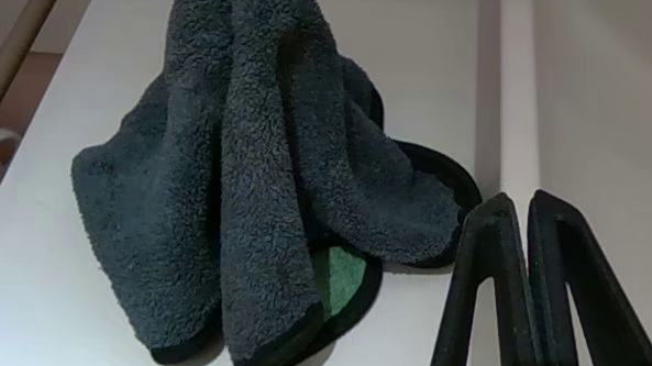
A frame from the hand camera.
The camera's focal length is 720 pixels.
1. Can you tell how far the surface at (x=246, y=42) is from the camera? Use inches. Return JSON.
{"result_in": 9.3}
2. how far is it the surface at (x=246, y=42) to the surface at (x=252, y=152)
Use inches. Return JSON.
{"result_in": 1.4}
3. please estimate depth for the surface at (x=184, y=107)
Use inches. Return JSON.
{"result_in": 9.6}
